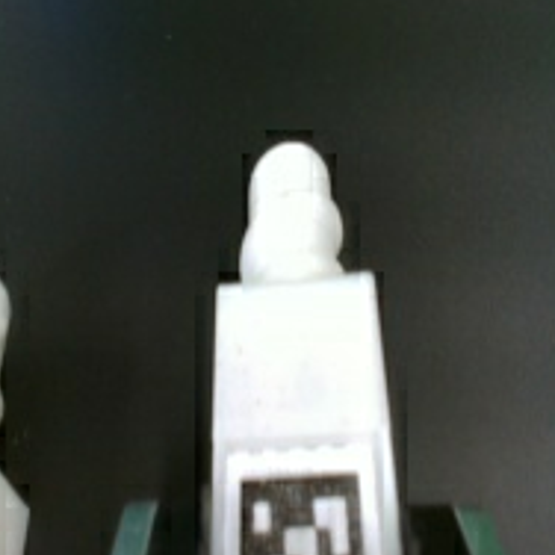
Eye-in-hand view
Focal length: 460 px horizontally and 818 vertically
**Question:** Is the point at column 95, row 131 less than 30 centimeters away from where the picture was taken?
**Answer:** yes

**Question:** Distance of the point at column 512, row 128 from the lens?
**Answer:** 14.2 centimeters

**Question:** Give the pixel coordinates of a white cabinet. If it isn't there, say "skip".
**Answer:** skip

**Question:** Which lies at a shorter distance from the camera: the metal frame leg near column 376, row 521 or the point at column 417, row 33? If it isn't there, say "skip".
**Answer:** skip

